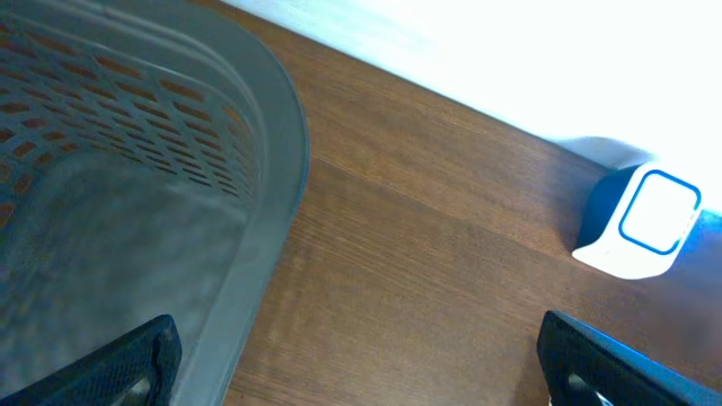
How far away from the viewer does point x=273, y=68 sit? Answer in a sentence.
Point x=273, y=68 lies at roughly 16.7 centimeters from the camera.
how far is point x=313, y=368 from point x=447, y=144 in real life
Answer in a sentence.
The actual distance between point x=447, y=144 and point x=313, y=368 is close to 31.4 centimeters.
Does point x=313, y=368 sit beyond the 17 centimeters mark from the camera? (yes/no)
Yes
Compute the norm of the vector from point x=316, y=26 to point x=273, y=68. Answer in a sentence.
The Euclidean distance from point x=316, y=26 to point x=273, y=68 measures 34.3 centimeters.
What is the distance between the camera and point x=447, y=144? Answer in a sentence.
The scene depth at point x=447, y=144 is 47.6 centimeters.
